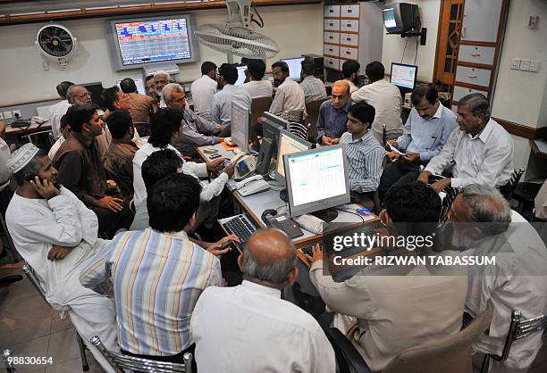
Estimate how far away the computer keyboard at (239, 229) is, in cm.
235.7
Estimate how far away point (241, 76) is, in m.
6.262
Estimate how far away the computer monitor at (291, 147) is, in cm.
260.0
